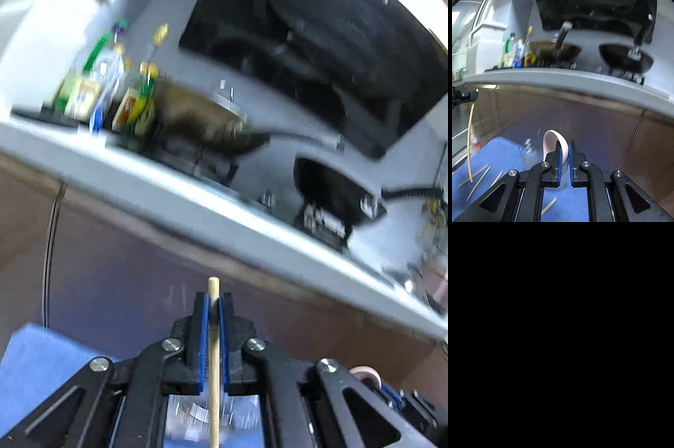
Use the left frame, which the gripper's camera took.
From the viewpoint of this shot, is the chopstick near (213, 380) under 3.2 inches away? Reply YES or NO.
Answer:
NO
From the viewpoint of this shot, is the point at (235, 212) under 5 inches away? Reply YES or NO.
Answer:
NO
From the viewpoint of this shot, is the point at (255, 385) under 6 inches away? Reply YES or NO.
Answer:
YES
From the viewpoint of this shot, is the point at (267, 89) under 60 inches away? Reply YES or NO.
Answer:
YES
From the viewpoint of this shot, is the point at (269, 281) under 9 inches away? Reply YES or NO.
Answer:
NO
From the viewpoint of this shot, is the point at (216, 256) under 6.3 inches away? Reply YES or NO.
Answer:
NO
